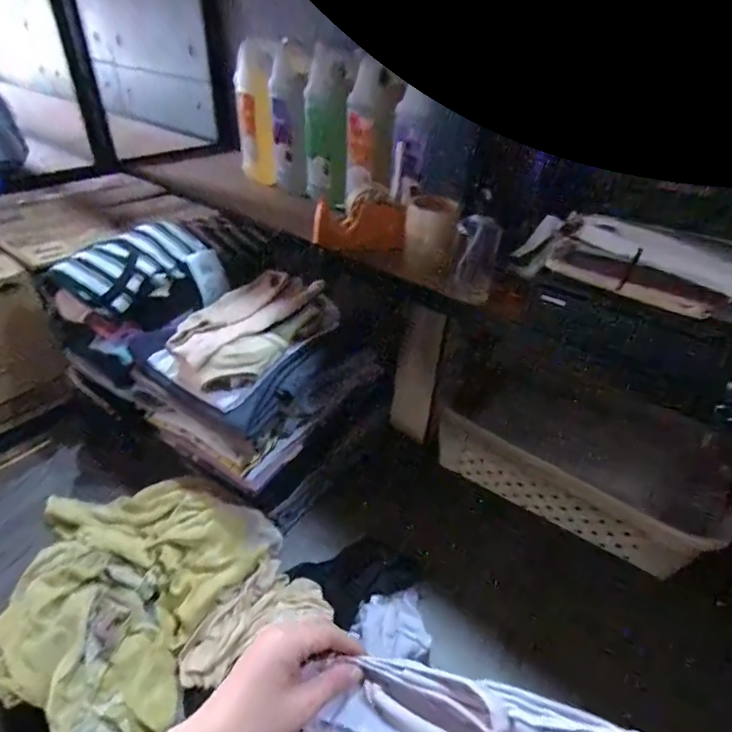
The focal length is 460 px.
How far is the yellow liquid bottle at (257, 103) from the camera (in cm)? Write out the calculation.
Edges: (254, 38), (256, 181)
Physical span ≈ 37.0 cm
Apparent span = √((256 - 254)² + (181 - 38)²) = 143 px
Distance = focal length · physical span / apparent span = 460 · 37.0 / 143 = 119.0 cm
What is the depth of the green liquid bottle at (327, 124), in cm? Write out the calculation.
Edges: (333, 47), (317, 201)
Physical span ≈ 35.3 cm
Apparent span = √((333 - 317)² + (201 - 47)²) = 155 px
Distance = focal length · physical span / apparent span = 460 · 35.3 / 155 = 104.8 cm
